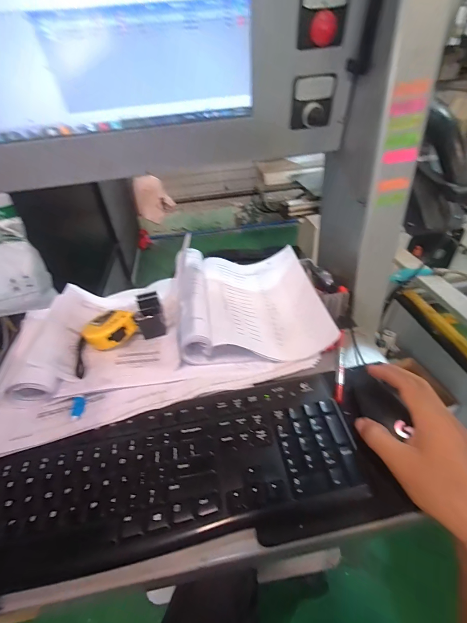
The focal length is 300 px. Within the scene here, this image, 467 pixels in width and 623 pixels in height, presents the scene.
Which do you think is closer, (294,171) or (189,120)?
(189,120)

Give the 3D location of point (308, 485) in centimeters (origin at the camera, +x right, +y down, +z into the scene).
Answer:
(7.4, 17.4, 28.0)

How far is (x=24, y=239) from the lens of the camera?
0.691 metres

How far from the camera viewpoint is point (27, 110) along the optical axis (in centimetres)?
39.5

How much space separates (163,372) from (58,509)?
178mm

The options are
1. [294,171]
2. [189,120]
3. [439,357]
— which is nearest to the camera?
[189,120]

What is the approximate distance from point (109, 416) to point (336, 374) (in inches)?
11.65

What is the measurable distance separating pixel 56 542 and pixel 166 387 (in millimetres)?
179

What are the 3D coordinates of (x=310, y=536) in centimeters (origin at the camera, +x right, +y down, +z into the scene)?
(7.4, 21.5, 26.4)

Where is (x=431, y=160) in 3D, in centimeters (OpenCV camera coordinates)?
(30.1, -22.5, 45.9)

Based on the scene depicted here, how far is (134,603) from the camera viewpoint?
39.27 inches

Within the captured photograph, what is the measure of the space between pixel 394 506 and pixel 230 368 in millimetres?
234

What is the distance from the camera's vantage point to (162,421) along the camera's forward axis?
13.48 inches

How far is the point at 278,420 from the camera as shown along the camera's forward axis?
332 millimetres

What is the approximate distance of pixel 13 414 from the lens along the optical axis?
0.358 metres

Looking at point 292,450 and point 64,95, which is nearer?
point 292,450

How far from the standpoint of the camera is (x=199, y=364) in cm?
39.9

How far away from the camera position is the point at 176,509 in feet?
0.887

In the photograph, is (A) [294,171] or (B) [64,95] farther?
(A) [294,171]

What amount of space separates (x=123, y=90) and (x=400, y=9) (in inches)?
12.85

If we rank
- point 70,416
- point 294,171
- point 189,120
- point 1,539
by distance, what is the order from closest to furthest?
1. point 1,539
2. point 70,416
3. point 189,120
4. point 294,171

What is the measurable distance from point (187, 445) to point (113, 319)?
8.72 inches

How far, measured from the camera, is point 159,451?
1.031 feet
